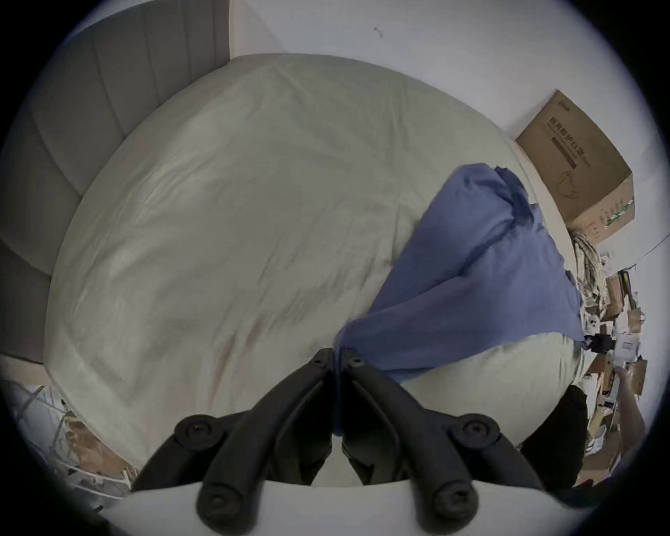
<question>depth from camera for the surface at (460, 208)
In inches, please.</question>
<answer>9.0 in</answer>
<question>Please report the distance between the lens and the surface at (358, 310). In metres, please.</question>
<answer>0.163 m</answer>
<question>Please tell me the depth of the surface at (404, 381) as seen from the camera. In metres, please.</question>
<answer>0.156 m</answer>
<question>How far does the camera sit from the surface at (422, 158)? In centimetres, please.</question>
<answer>26.5 cm</answer>
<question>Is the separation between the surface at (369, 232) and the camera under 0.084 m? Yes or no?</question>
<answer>no</answer>
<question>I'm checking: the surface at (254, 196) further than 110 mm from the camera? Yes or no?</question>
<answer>yes</answer>
